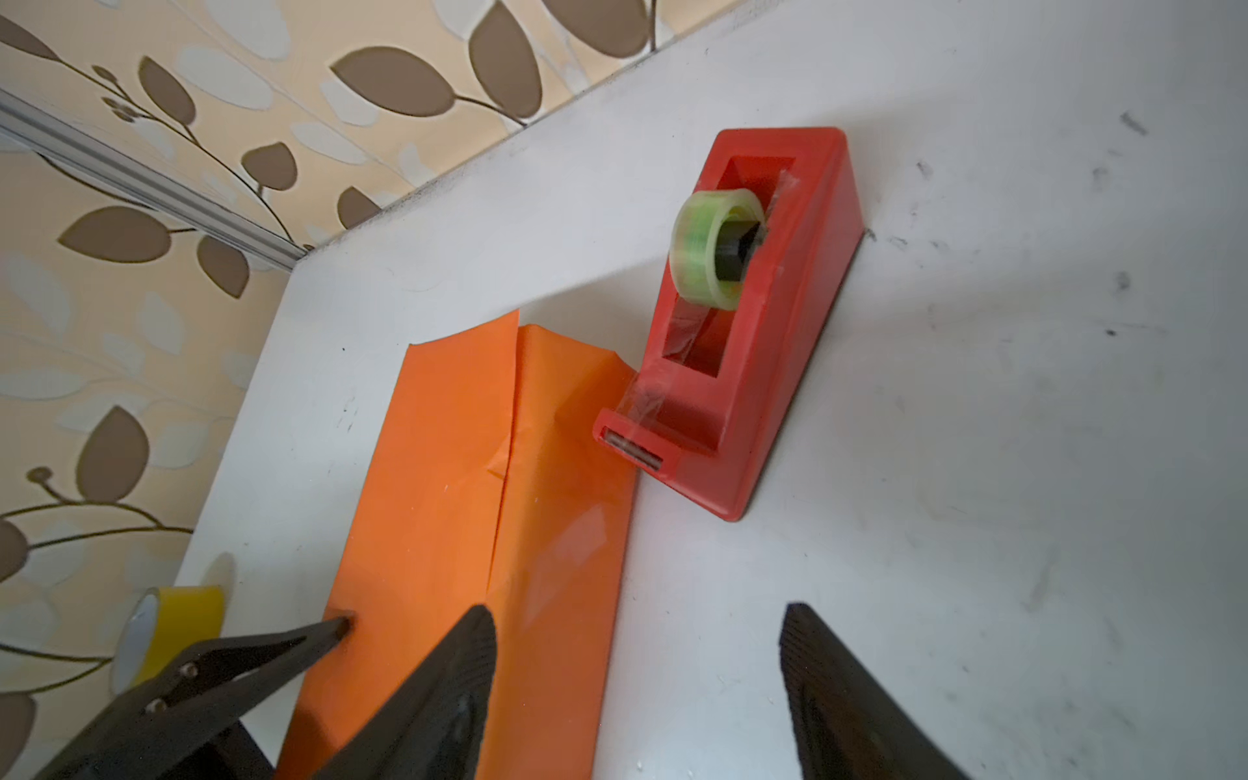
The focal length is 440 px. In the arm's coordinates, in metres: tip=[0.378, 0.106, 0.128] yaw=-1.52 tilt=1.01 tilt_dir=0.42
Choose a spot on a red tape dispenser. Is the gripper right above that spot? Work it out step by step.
Red tape dispenser: pixel (769, 220)
Where the gripper would land: (767, 615)
Offset right in the picture ≈ 0.036 m
Offset up in the picture ≈ 0.130 m
Picture right, in the arm's axes = (cos(yaw), sin(yaw)) = (cos(-1.52), sin(-1.52)) = (0.051, -0.999)
Picture up, in the arm's axes = (-sin(yaw), cos(yaw)) = (0.999, 0.051)
Move = offset right × picture right + offset up × picture up = 0.036 × (0.051, -0.999) + 0.130 × (0.999, 0.051) = (0.132, -0.029) m
Goal = tip + move = (0.378, 0.106) + (0.132, -0.029) = (0.510, 0.077) m
Length of the move = √(0.132² + (-0.029)²) = 0.135 m
Lined up (within 0.02 m)? 0.135 ≥ 0.02, so no
